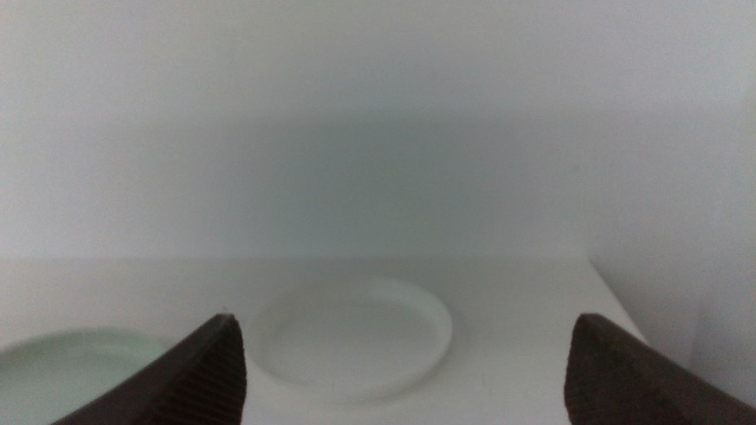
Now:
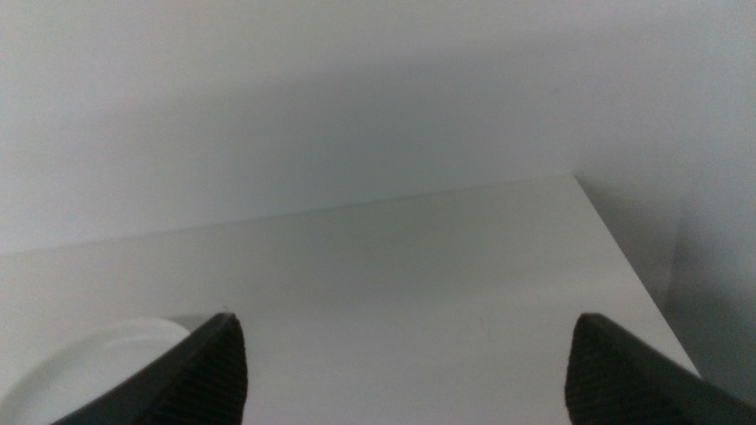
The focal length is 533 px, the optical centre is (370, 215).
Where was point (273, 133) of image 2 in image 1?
[290, 172]
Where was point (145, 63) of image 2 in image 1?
[180, 85]
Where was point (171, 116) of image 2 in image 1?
[194, 141]
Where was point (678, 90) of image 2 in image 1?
[698, 182]
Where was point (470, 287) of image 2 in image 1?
[474, 342]
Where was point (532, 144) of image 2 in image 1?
[548, 219]
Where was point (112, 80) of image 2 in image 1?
[145, 98]
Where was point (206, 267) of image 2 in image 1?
[195, 296]
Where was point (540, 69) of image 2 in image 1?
[561, 142]
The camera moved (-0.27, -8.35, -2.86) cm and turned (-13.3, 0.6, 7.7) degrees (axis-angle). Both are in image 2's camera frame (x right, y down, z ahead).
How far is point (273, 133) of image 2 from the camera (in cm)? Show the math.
In image 1: (290, 172)
Lens distortion: small
Corrected for the turn = (290, 172) rotated by (13.3, -0.6, -7.7) degrees = (267, 55)
Parallax in y = 55 - 133 = -78 px
Pixels from centre = 55 - 215 = -160 px
Depth = (focal length * move down - pixels from centre * move ahead) / parallax = (533 * (-8.35) - (-160) * (-2.86)) / (-78) = (-4450.55 - 457.6) / (-78) = -4908.15 / (-78) = 62.9 cm
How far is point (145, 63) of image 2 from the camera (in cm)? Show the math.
In image 1: (180, 85)
Lens distortion: small
Corrected for the turn = (180, 85) rotated by (13.3, -0.6, -7.7) degrees = (131, -26)
Parallax in y = -26 - 63 = -89 px
Pixels from centre = -26 - 215 = -241 px
Depth = (focal length * move down - pixels from centre * move ahead) / parallax = (533 * (-8.35) - (-241) * (-2.86)) / (-89) = (-4450.55 - 689.26) / (-89) = -5139.81 / (-89) = 57.8 cm
